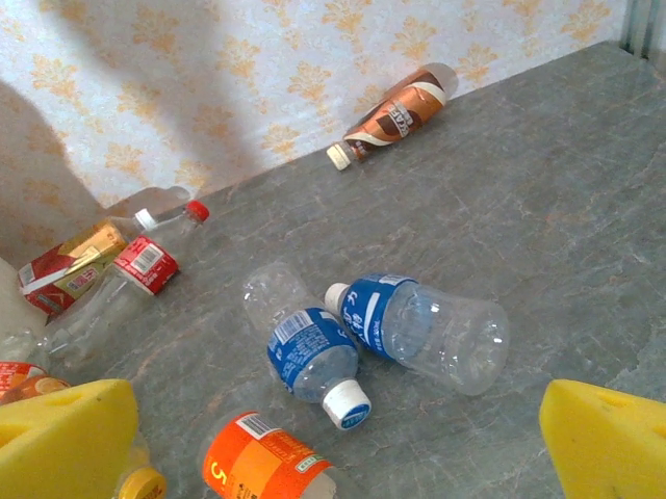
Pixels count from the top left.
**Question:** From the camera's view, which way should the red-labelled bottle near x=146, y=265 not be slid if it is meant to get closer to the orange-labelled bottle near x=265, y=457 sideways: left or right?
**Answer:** left

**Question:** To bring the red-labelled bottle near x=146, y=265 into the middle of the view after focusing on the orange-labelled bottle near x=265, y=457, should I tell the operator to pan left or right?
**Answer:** left

